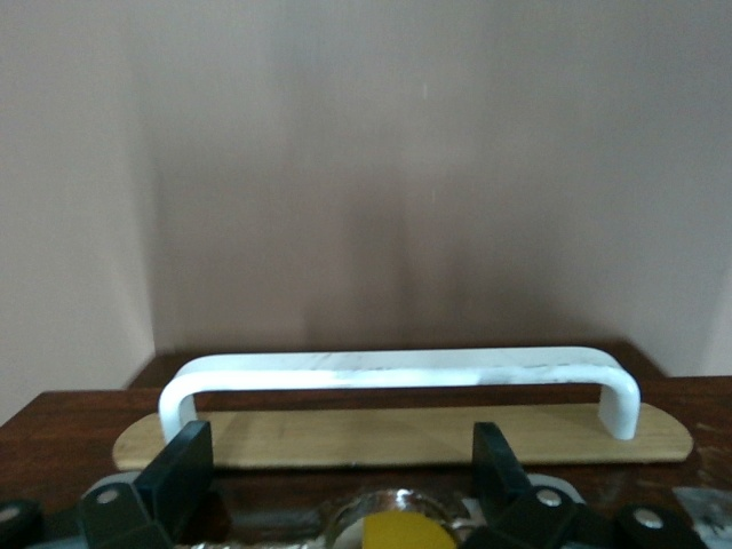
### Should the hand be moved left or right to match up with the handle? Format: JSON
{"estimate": "right"}

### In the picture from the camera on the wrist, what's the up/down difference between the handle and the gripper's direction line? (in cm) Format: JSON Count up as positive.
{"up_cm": 3.3}

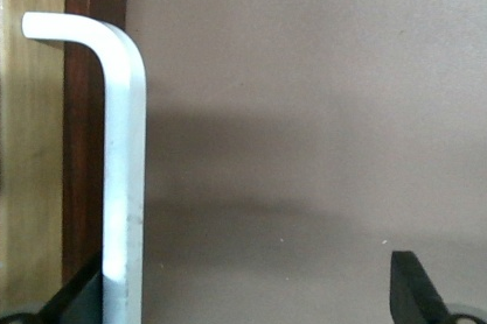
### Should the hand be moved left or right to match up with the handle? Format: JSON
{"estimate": "left"}

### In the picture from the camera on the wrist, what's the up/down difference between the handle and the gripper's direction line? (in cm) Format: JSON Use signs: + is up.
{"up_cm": 8.1}

